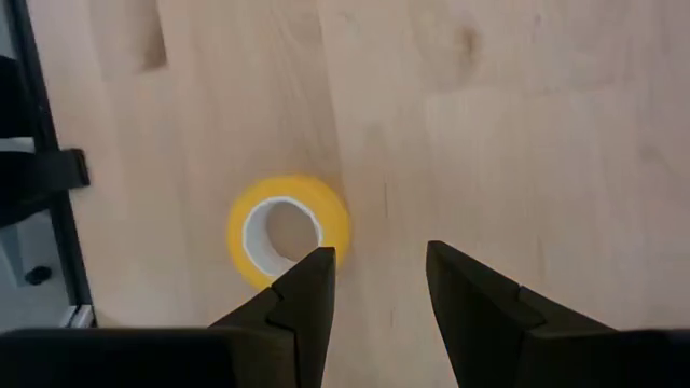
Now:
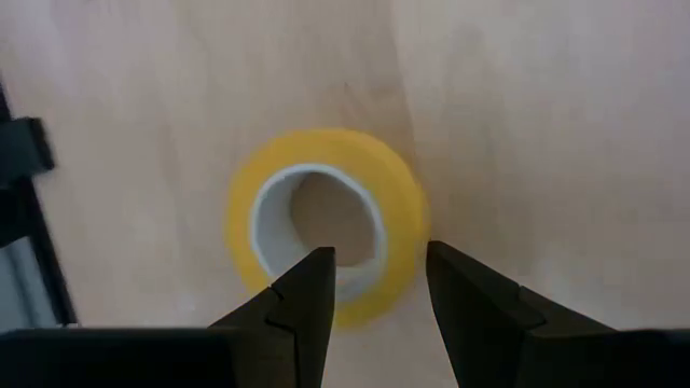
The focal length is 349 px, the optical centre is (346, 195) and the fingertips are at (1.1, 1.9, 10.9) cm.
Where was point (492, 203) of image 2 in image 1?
[389, 224]
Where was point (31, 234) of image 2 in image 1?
[58, 233]
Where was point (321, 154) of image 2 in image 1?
[289, 191]
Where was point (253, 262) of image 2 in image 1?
[246, 260]
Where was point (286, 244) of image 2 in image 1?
[263, 247]
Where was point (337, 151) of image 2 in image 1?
[299, 189]
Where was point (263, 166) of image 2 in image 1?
[253, 198]
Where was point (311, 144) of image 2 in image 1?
[282, 186]
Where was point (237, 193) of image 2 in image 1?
[236, 214]
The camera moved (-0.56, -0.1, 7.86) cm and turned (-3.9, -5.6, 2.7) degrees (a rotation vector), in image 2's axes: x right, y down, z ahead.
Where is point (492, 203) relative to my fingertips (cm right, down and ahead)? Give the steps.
Match in image 1: (389, 224)
Lens distortion: small
With the camera's turn undone = (389, 224) rotated by (3.9, 5.6, -2.7) degrees = (425, 198)
Shift in x = 425 - 492 = -67 px
Pixels from centre = 425 - 346 = 79 px
Depth = (focal length × move right - pixels from centre × move ahead) / shift = (349 × (-0.56) - 79 × 7.86) / (-67) = (-195.44 - 620.94) / (-67) = -816.38 / (-67) = 12.2 cm
Right of the camera = (x - centre x) × depth / focal length = (492 - 346) × 12.2 / 349 = 5.1 cm
Down from the camera = (y - centre y) × depth / focal length = (203 - 195) × 12.2 / 349 = 0.3 cm
From the fingertips = (right, down, depth) - fingertips = (5.1, 0.3, 12.2) - (1.1, 1.9, 10.9) = (4.0, -1.6, 1.3) cm
Between the fingers? no
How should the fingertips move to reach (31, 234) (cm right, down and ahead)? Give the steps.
Match in image 1: (58, 233)
Lens distortion: small
With the camera's turn undone = (58, 233) rotated by (3.9, 5.6, -2.7) degrees = (114, 219)
Shift in x = 114 - 31 = 83 px
Pixels from centre = 114 - 346 = -232 px
Depth = (focal length × move right - pixels from centre × move ahead) / shift = (349 × (-0.56) - (-232) × 7.86) / 83 = (-195.44 - (-1823.52)) / 83 = 1628.08 / 83 = 19.6 cm
Right of the camera ≈ -17.9 cm
Down from the camera ≈ 2.2 cm
From the fingertips = (right, down, depth) - fingertips = (-17.9, 2.2, 19.6) - (1.1, 1.9, 10.9) = (-19.0, 0.3, 8.7) cm
Between the fingers? no
